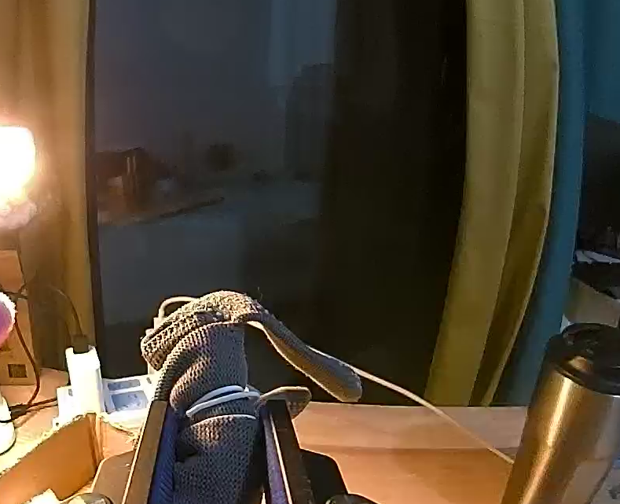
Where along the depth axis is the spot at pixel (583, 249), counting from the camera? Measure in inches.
48.6 inches
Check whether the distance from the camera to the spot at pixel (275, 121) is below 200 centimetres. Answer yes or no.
yes
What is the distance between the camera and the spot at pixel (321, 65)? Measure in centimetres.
87.9 centimetres
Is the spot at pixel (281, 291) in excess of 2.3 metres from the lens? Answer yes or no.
no
